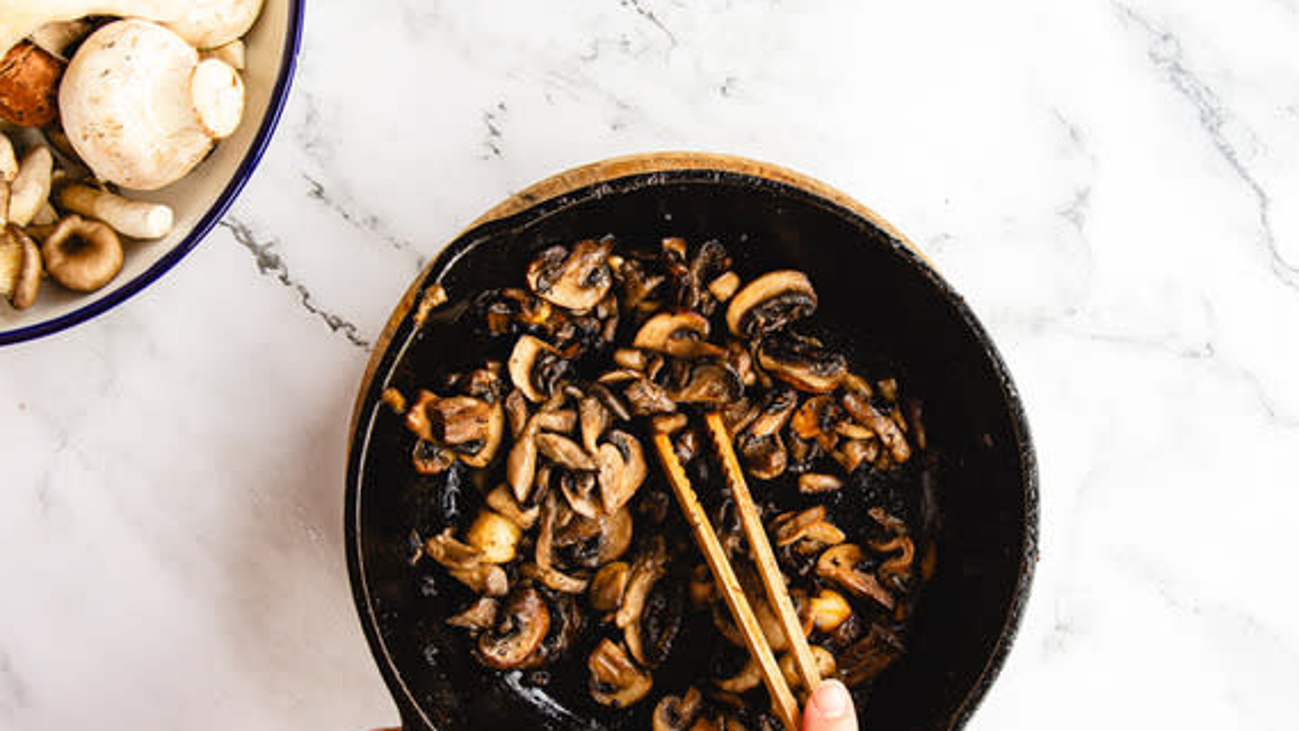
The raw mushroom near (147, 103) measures 2.0 inches across.
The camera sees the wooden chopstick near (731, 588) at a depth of 15.9 inches.
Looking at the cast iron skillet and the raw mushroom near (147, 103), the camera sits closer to the raw mushroom.
